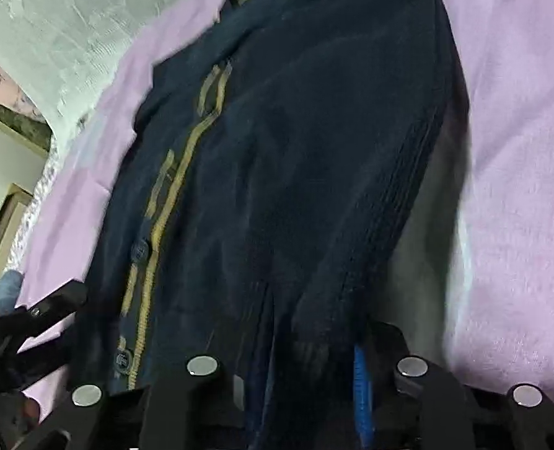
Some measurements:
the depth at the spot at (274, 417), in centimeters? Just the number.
10.4
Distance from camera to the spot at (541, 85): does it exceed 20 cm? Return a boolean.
false
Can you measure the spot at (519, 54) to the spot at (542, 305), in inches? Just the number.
3.6
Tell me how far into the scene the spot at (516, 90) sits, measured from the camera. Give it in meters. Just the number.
0.105
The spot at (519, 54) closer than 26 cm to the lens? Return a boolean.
true
